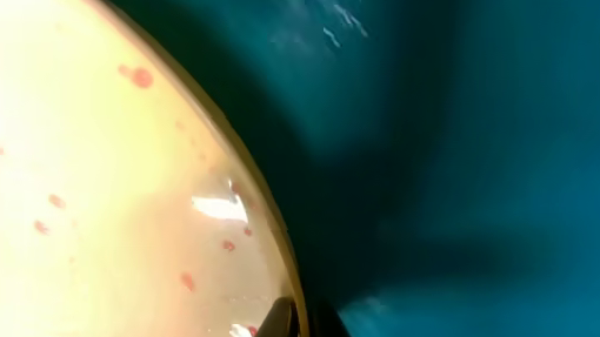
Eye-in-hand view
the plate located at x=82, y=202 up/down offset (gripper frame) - 2.8 centimetres up
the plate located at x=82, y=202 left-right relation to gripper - left
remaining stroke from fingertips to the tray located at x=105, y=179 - 0.6 centimetres
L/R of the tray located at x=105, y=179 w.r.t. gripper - left
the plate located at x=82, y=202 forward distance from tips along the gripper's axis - 0.7 centimetres
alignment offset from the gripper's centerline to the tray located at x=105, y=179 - 4.4 centimetres left / 3.5 centimetres up
